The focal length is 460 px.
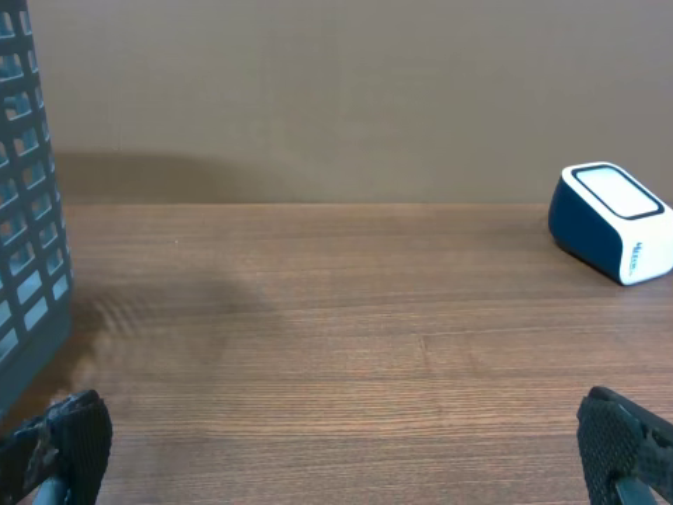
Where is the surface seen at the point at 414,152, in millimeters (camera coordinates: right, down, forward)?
(101, -131, 591)

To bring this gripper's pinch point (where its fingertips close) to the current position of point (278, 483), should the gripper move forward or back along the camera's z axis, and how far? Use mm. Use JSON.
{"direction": "forward", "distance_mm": 170}

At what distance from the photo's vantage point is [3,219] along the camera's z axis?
0.278m

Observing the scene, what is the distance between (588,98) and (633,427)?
1.949ft

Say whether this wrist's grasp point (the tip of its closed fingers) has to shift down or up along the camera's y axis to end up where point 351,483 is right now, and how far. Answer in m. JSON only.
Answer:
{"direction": "down", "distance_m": 0.101}

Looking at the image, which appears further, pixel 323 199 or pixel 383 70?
pixel 323 199

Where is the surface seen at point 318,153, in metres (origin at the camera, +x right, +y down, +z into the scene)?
(-0.023, -0.128, 0.590)

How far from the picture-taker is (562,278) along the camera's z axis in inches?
18.03

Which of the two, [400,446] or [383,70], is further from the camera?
[383,70]

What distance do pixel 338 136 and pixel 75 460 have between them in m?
0.531

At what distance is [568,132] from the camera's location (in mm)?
580

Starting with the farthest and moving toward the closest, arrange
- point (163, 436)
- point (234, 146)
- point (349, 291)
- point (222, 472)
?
point (234, 146) → point (349, 291) → point (163, 436) → point (222, 472)

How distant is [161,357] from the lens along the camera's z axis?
0.358 metres

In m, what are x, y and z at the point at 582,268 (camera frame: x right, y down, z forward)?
(0.261, 0.017, 0.474)

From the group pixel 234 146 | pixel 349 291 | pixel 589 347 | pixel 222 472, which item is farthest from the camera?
pixel 234 146

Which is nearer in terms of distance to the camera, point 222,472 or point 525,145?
point 222,472

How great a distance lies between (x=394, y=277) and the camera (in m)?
0.461

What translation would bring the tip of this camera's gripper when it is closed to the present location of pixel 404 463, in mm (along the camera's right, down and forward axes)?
(40, 95, 181)

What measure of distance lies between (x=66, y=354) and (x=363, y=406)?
0.777 ft

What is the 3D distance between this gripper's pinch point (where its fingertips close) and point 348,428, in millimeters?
220

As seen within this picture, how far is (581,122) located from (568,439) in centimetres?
43.5

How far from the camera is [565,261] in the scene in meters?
0.489

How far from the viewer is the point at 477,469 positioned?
272 mm

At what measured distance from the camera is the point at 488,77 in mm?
544

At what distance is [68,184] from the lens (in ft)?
1.990

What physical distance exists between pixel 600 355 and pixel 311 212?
36.7 cm

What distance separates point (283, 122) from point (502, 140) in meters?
0.282
